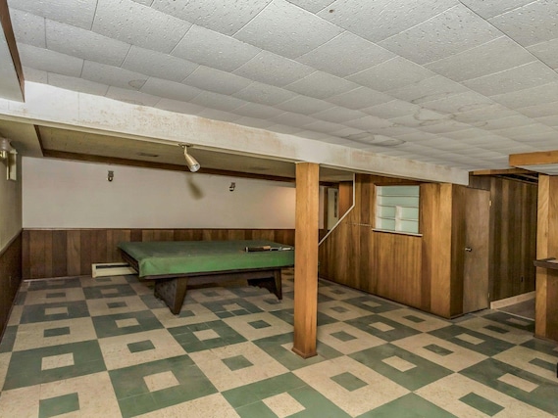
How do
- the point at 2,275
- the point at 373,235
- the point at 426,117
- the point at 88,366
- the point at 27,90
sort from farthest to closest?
the point at 373,235 > the point at 2,275 > the point at 88,366 > the point at 426,117 > the point at 27,90

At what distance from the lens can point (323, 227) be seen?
977 cm

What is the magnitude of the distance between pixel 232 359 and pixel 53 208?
4.93 metres

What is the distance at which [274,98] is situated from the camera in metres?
2.18

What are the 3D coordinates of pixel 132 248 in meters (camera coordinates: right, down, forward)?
(-2.25, 0.60, 5.23)

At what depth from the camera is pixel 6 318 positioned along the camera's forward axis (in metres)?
3.93

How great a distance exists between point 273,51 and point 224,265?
11.5 ft

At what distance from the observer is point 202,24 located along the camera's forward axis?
1322 millimetres

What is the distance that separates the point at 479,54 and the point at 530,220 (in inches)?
252

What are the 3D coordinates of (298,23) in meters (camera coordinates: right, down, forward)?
(0.07, -0.71, 1.30)

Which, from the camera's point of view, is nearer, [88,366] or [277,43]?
[277,43]

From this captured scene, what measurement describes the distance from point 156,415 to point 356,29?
105 inches

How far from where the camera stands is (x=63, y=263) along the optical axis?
626 cm

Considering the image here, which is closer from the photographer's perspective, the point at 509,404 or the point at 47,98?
the point at 47,98

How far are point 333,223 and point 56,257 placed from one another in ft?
22.4

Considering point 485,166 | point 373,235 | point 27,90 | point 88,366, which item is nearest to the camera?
point 27,90

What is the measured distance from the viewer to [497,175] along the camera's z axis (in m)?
5.71

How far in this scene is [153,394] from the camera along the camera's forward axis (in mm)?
2651

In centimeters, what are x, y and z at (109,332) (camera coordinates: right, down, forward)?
(-192, 140, 385)

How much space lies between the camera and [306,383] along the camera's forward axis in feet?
9.60

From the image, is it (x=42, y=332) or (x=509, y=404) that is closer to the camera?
(x=509, y=404)

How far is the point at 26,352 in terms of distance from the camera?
3246 millimetres

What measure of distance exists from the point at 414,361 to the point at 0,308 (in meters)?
4.30
